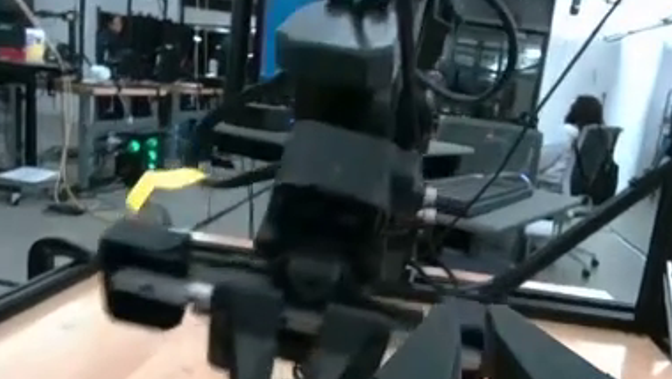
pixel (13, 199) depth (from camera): 395.4 cm.
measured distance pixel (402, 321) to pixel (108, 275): 13.2 cm.
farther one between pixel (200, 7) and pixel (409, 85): Pixel (200, 7).
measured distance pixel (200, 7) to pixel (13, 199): 242.4 cm.
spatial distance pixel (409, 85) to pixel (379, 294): 10.0 cm.
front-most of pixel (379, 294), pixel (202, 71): Pixel (379, 294).
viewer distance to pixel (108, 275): 26.5 cm.
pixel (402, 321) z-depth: 25.8 cm.
